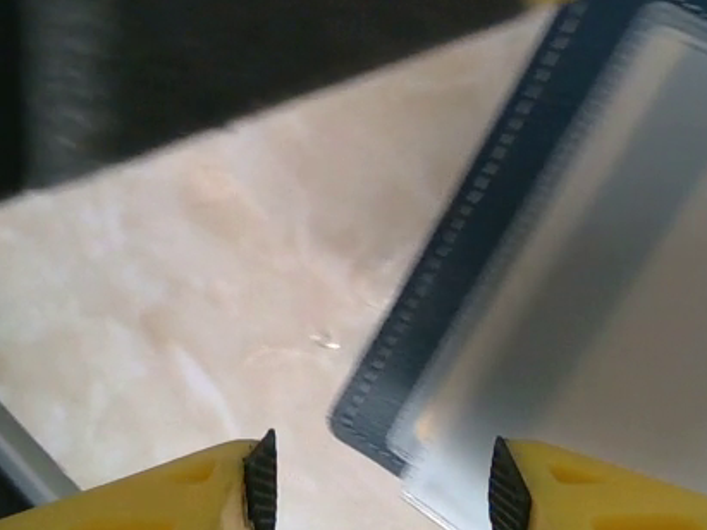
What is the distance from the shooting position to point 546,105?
0.115m

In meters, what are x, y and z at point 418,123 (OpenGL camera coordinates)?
(0.014, 0.030, -0.141)

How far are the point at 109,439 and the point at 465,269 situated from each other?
0.124 meters

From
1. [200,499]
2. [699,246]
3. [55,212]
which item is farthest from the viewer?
[55,212]

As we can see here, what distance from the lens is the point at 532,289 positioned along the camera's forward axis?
4.88 inches

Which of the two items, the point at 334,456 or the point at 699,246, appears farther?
the point at 334,456

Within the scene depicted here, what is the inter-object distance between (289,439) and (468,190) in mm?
79

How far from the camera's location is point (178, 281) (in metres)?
0.178

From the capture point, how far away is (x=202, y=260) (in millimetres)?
173

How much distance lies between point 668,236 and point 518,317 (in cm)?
3.0

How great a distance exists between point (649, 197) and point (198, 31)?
94 millimetres

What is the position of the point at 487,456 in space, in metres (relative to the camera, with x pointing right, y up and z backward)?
(0.026, -0.037, -0.132)

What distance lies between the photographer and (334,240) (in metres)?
0.154

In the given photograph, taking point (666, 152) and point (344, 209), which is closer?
point (666, 152)

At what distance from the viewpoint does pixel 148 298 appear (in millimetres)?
184

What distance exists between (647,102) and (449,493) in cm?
8.3

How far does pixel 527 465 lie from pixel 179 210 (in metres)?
0.120

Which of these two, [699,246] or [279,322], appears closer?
[699,246]

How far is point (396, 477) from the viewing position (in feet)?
0.507

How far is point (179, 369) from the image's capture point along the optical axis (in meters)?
0.181

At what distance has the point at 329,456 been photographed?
0.534ft

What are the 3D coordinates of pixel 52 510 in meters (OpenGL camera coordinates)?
(-0.031, -0.025, -0.073)

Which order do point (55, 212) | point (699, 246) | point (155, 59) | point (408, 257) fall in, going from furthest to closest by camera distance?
point (55, 212) → point (408, 257) → point (699, 246) → point (155, 59)
